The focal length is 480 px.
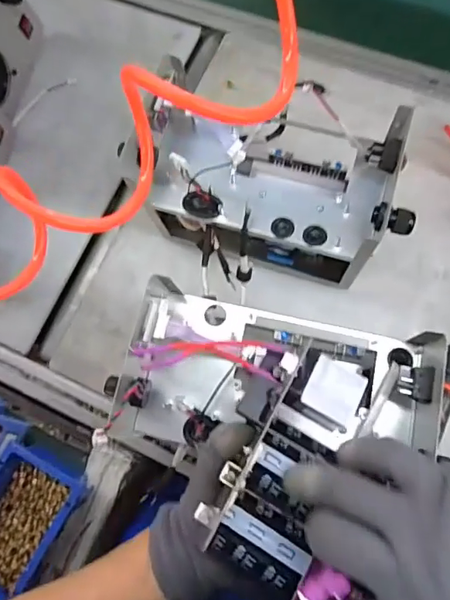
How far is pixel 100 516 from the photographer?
602mm

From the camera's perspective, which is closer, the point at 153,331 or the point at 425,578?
the point at 425,578

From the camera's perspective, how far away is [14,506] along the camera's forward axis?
588mm

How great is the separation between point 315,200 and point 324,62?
334 millimetres

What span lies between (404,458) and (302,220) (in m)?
0.339

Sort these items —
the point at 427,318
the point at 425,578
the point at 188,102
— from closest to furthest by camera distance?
the point at 425,578, the point at 188,102, the point at 427,318

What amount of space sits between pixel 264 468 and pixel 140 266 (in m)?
0.434

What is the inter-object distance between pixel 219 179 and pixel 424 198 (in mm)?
317

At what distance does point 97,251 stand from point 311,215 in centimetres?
34.0

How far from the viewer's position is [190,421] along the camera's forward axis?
497mm

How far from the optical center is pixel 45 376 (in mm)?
685

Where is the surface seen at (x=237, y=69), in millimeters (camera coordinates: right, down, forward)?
(21, -367, 726)

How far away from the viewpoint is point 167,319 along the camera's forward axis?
17.93 inches

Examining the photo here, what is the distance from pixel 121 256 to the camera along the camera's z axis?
695mm

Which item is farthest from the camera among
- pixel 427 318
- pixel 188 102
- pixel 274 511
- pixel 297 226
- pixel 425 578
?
pixel 427 318

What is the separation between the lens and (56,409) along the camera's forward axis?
2.169ft

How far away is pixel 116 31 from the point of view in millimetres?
759

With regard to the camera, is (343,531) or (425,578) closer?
(425,578)

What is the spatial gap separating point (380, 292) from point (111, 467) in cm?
41.9

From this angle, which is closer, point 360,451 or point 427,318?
point 360,451

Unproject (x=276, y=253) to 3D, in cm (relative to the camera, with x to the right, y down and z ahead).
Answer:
(6.7, -6.1, 60.9)

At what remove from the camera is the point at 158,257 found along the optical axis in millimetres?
673

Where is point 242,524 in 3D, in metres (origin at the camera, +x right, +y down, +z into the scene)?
(0.010, 0.127, 0.284)
